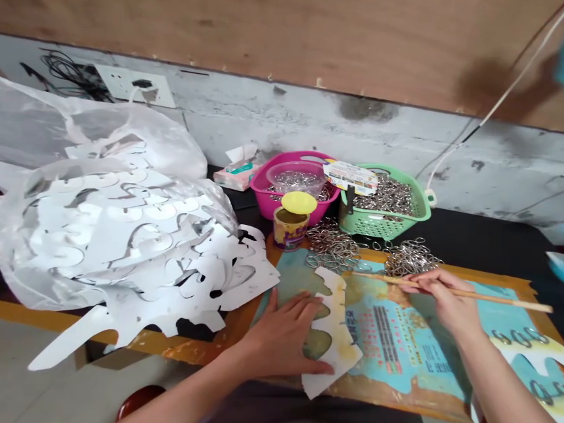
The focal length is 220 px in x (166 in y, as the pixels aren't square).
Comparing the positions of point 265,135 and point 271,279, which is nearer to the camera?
point 271,279

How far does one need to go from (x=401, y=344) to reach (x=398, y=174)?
0.509 meters

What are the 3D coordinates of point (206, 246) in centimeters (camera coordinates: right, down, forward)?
(-13.0, 8.4, 39.6)

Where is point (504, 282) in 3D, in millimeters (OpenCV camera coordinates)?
(487, 207, 403)

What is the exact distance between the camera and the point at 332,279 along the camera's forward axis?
0.399 m

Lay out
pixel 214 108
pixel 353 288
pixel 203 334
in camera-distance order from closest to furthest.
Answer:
1. pixel 203 334
2. pixel 353 288
3. pixel 214 108

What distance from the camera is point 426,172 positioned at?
0.541 m

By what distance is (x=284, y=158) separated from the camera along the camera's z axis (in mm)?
587

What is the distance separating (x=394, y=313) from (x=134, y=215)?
18.20 inches

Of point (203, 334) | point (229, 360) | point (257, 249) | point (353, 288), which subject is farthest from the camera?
point (257, 249)

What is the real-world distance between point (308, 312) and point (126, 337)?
25.9cm

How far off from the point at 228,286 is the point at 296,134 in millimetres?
502

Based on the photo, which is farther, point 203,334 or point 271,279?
point 271,279

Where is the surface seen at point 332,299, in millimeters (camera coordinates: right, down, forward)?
(90, 208, 365)

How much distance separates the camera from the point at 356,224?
462 millimetres

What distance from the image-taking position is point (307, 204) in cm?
39.7

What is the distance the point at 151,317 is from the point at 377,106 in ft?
2.186

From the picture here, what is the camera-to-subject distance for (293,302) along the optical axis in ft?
1.102

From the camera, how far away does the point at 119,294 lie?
0.327 meters

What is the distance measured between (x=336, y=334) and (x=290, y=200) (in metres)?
0.301

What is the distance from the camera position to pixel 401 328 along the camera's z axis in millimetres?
325

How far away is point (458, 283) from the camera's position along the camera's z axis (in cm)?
26.8

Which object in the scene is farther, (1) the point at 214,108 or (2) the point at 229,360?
(1) the point at 214,108
